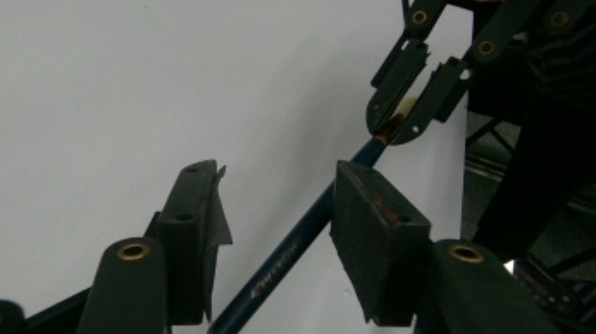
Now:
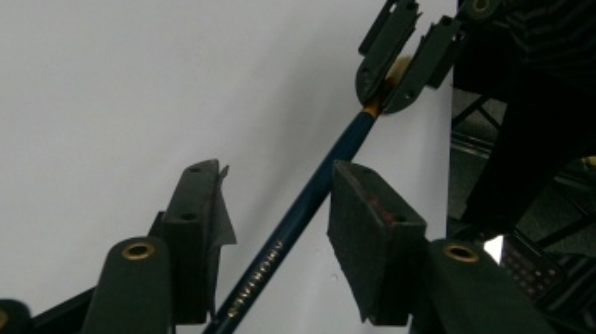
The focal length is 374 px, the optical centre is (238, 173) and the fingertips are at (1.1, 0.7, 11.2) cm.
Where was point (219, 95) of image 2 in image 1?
[234, 110]
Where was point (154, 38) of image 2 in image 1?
[173, 53]
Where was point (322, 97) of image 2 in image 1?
[338, 116]
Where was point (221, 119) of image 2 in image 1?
[235, 134]
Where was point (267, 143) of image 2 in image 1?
[280, 159]
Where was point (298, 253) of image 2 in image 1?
[307, 267]
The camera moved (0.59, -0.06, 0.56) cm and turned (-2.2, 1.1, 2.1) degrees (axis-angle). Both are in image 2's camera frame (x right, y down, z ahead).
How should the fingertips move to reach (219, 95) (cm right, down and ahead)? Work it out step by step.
In image 1: (234, 110)
Lens distortion: small
With the camera's turn undone = (234, 110) rotated by (2.2, -1.1, -2.1) degrees = (224, 95)
Parallax in x = 224 - 219 = 5 px, too small to triangulate
Depth by eye ≈ 27.2 cm
Right of the camera = (x - centre x) * depth / focal length = (219 - 238) * 27.2 / 374 = -1.4 cm
Down from the camera = (y - centre y) * depth / focal length = (95 - 173) * 27.2 / 374 = -5.7 cm
From the fingertips = (right, down, depth) - fingertips = (-1.4, -5.7, 27.2) - (1.1, 0.7, 11.2) = (-2.5, -6.4, 16.0) cm
Between the fingers? no
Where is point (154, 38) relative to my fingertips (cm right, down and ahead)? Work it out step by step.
In image 1: (173, 53)
Lens distortion: small
With the camera's turn undone = (173, 53) rotated by (2.2, -1.1, -2.1) degrees = (160, 39)
Parallax in x = 160 - 154 = 6 px, too small to triangulate
Depth by eye ≈ 31.1 cm
Right of the camera = (x - centre x) * depth / focal length = (154 - 238) * 31.1 / 374 = -7.0 cm
Down from the camera = (y - centre y) * depth / focal length = (38 - 173) * 31.1 / 374 = -11.2 cm
From the fingertips = (right, down, depth) - fingertips = (-7.0, -11.2, 31.1) - (1.1, 0.7, 11.2) = (-8.1, -11.9, 19.9) cm
Between the fingers? no
